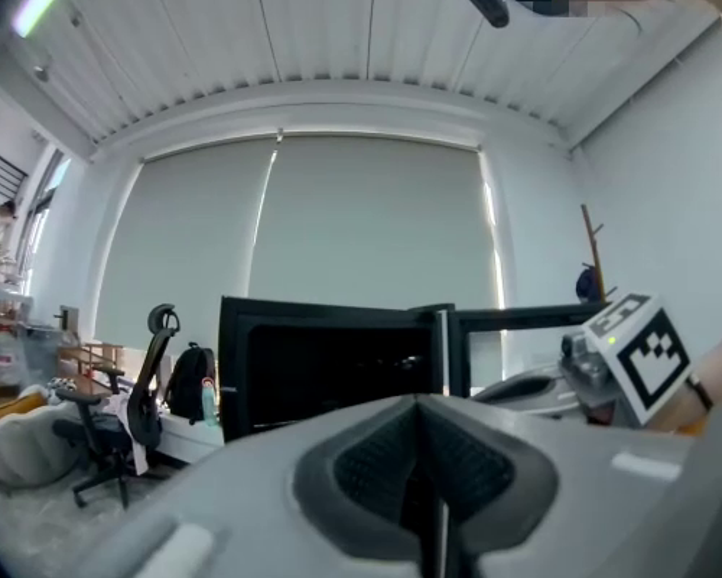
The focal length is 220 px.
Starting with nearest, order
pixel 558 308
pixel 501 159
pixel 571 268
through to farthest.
pixel 558 308 → pixel 571 268 → pixel 501 159

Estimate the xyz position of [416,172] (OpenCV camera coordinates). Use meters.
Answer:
(0.435, -0.982, 1.650)

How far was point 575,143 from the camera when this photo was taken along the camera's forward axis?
133.9 centimetres

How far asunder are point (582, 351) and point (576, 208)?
2444 mm

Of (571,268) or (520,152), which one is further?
(520,152)

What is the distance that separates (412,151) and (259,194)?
1333mm

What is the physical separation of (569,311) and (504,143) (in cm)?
205.9

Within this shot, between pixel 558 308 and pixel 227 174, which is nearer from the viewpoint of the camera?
pixel 558 308

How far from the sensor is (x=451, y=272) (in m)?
1.483

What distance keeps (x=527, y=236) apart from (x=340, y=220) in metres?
1.467

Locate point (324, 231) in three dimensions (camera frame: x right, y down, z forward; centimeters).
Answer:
(-26.8, -40.4, 154.4)

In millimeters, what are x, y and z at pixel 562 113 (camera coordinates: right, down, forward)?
(1939, -1855, 1244)

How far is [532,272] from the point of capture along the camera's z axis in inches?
52.12

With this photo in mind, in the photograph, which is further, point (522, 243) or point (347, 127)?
point (347, 127)

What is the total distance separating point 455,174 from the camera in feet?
5.420

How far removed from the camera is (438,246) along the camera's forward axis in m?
1.521

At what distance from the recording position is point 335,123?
164.2 cm

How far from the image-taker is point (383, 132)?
1.695m

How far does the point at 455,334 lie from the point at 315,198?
1.528 m

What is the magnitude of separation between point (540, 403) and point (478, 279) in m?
1.572

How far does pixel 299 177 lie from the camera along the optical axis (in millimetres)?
1646

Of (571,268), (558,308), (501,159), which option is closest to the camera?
(558,308)

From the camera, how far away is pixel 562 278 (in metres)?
1.309
